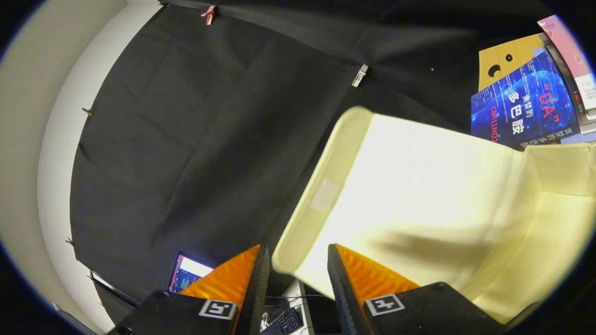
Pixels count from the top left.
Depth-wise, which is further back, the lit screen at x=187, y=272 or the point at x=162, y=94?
Looks like the point at x=162, y=94.
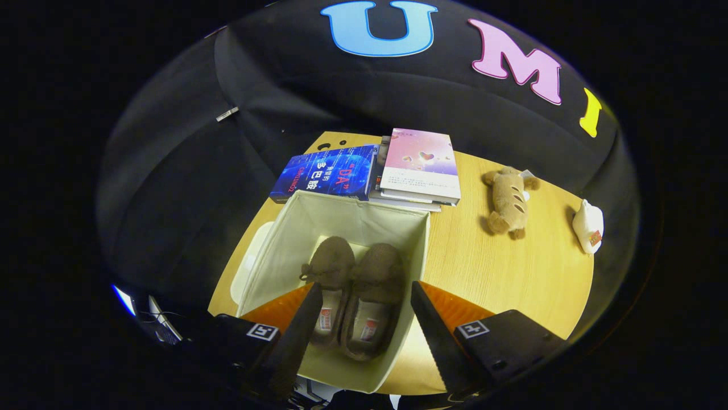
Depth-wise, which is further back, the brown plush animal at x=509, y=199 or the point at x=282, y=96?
Looks like the point at x=282, y=96.
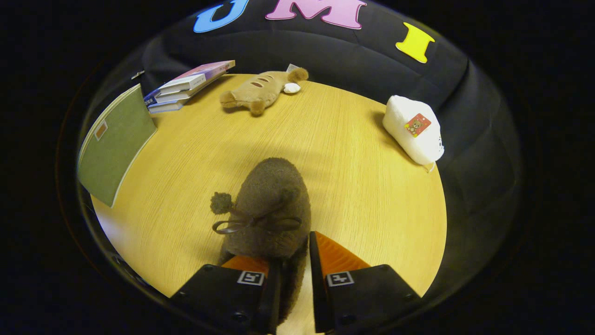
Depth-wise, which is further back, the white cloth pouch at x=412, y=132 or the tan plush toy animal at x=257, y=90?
Looks like the tan plush toy animal.
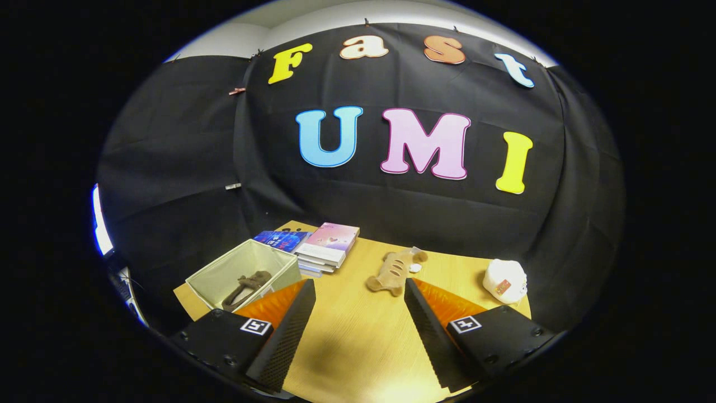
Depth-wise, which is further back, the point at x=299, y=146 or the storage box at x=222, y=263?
Looks like the point at x=299, y=146.
